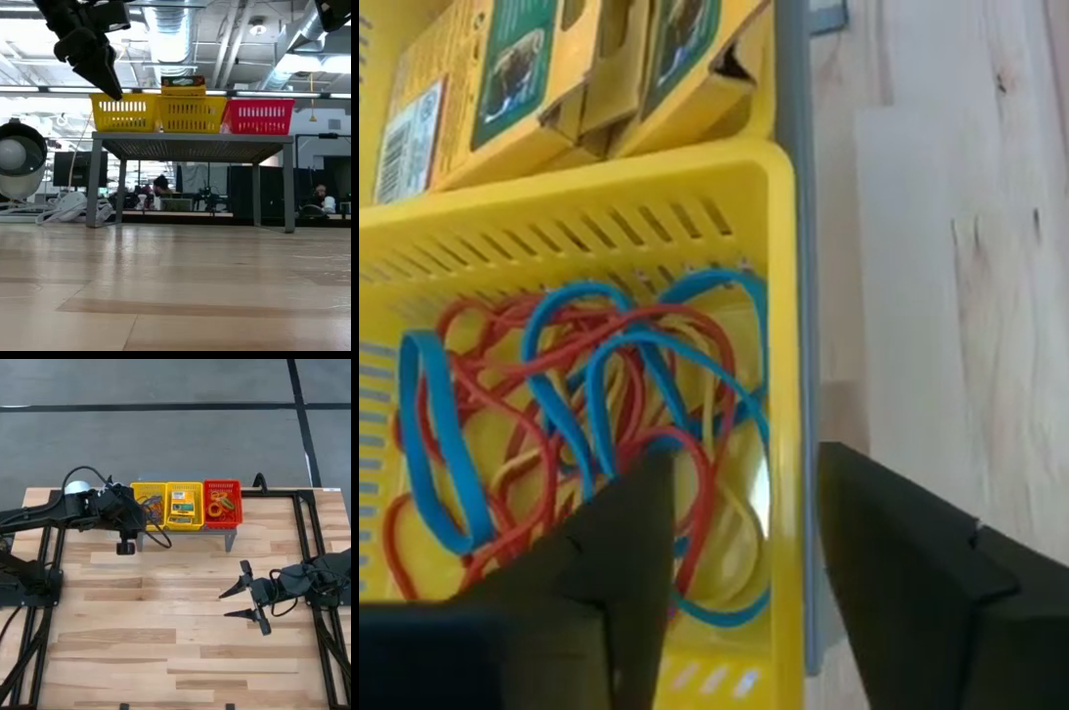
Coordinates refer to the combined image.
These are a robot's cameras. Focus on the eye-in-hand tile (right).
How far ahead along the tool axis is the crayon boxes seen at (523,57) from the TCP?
3.0 in
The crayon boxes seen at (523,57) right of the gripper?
No
